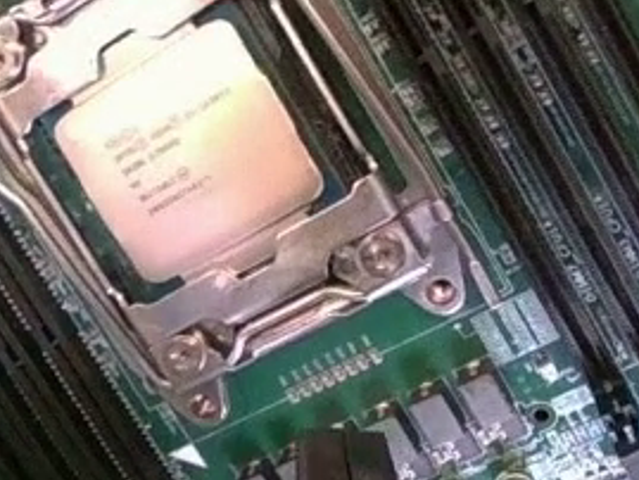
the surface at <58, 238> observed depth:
19 centimeters
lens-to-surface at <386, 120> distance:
17 centimeters
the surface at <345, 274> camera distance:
18 centimeters
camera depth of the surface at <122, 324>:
19 centimeters
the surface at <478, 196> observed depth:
18 centimeters
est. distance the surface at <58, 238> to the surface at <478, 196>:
9 centimeters
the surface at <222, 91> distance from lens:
17 centimeters
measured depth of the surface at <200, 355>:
19 centimeters
